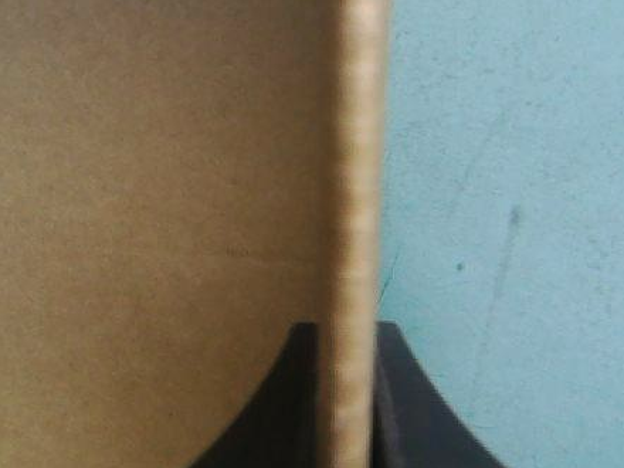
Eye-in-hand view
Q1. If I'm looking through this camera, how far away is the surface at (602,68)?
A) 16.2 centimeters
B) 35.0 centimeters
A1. B

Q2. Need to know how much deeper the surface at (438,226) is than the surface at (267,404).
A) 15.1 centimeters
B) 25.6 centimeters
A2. B

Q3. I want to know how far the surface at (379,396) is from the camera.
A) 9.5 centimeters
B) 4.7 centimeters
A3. A

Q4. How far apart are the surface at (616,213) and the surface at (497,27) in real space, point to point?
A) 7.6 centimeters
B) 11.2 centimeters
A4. B

